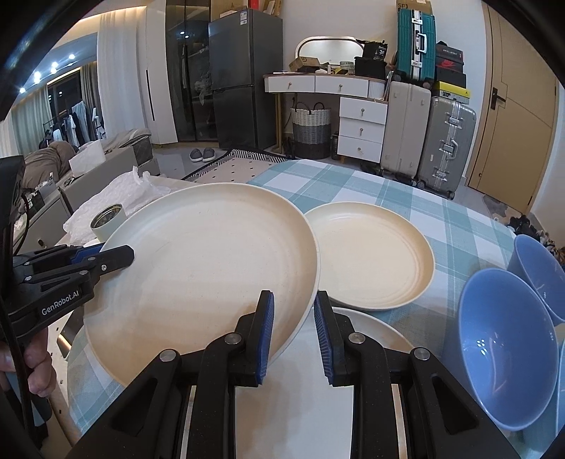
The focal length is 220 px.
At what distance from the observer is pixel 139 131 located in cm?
128.8

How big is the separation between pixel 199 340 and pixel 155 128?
3.688 m

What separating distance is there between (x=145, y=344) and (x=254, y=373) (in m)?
0.113

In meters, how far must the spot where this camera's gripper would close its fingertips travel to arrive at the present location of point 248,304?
0.035

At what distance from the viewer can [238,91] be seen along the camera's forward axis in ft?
5.526

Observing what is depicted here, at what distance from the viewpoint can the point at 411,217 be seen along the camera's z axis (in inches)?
15.36

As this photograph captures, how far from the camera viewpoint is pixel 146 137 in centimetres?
133.1

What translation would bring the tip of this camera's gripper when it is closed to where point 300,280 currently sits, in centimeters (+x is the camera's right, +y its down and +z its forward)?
(0.5, -1.2, 1.5)

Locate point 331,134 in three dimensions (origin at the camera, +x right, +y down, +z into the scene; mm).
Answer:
(371, -1049, 1874)

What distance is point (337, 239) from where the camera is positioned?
0.338 m

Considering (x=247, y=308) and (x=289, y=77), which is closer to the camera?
(x=247, y=308)

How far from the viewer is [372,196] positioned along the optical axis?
44.6cm

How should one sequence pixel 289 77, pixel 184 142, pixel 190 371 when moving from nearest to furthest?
1. pixel 190 371
2. pixel 289 77
3. pixel 184 142

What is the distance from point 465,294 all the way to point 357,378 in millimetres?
159

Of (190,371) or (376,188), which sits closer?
(190,371)

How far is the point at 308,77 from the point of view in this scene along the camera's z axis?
4.656ft

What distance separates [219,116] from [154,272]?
2.403 metres

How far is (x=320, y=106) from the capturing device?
1.745m

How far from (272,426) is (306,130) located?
2022 mm

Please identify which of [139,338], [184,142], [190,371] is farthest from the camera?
[184,142]

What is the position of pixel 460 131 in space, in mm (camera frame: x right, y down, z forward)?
(1274, -851, 1111)

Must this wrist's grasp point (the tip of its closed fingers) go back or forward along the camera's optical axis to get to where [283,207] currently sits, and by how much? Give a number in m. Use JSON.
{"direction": "forward", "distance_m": 0.051}

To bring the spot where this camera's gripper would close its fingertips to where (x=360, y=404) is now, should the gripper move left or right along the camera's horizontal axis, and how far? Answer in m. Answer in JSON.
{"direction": "right", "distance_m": 0.018}

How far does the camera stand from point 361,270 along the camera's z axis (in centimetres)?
29.3

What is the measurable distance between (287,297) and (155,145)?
3.844m

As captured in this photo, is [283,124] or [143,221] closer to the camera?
[143,221]

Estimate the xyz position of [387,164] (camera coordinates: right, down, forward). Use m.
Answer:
(0.808, -0.675, 1.643)
